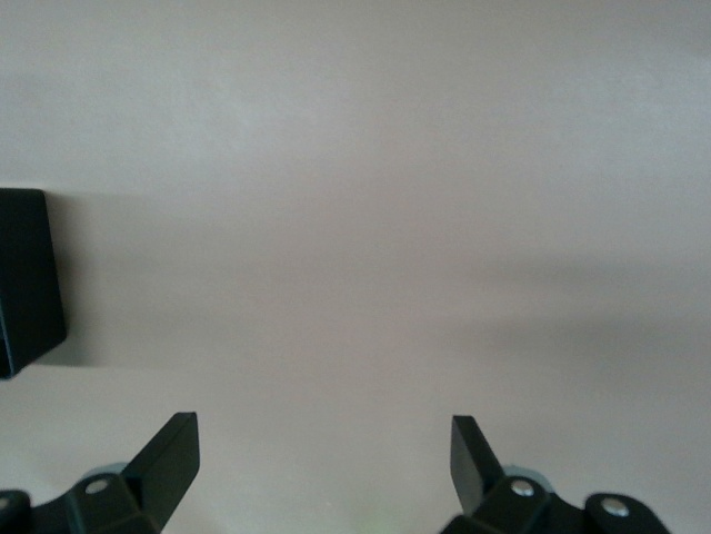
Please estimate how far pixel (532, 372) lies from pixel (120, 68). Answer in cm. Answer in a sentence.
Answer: It comes to 65.5 cm.
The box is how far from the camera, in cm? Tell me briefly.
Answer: About 54.3 cm from the camera.
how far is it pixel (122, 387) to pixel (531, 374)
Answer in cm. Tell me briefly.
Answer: Roughly 58.5 cm in a straight line.
